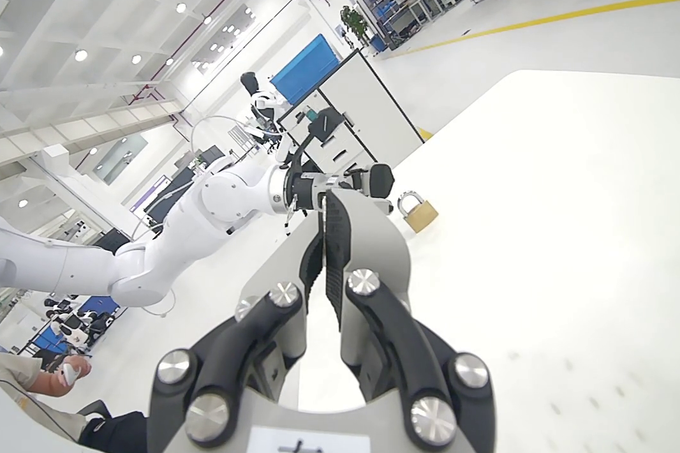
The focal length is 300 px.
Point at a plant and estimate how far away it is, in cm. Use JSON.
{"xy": [354, 21], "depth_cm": 587.5}
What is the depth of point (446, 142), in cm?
60.4
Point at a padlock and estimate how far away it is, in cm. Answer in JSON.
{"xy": [422, 215], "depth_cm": 46.0}
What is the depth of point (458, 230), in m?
0.407
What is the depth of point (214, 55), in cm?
628.3
